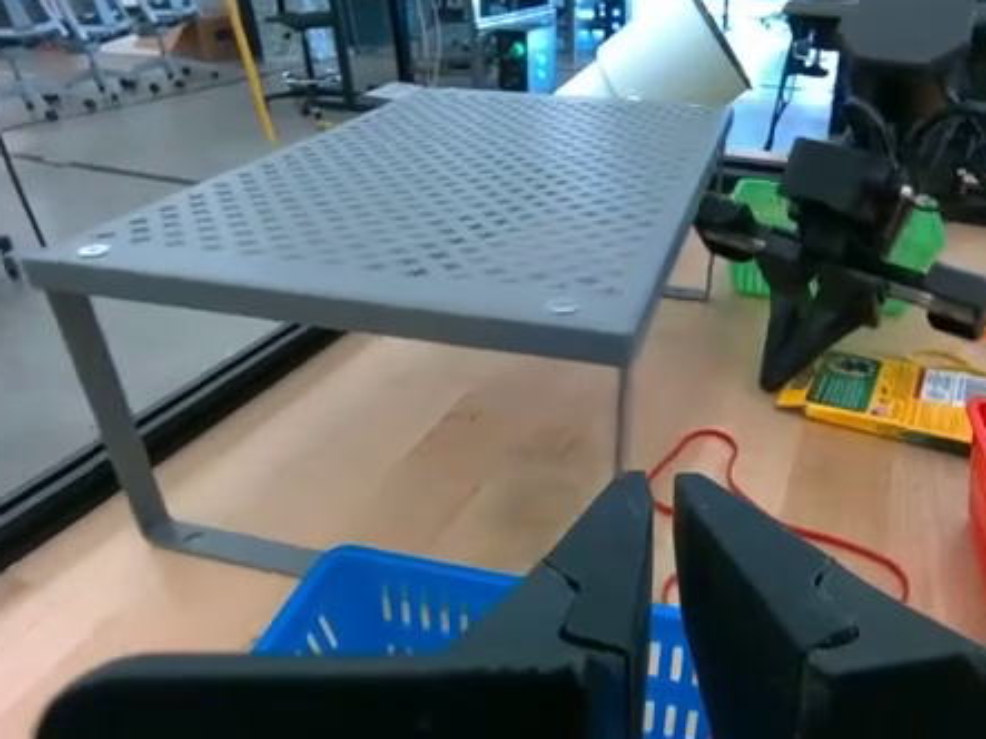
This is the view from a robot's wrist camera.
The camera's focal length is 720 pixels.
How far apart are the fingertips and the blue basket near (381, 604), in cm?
16.1 centimetres
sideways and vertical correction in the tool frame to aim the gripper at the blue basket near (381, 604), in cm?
left by 8.2 centimetres, down by 9.8 centimetres
